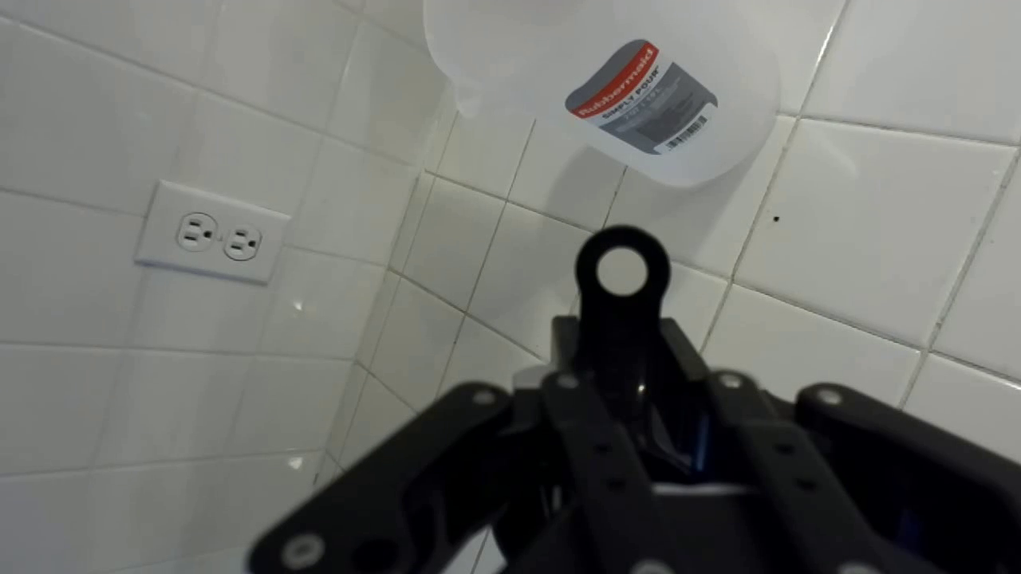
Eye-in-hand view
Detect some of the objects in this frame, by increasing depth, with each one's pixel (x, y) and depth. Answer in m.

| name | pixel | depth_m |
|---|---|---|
| white plastic pitcher | [679, 92] | 0.304 |
| white electrical outlet | [185, 228] | 0.489 |

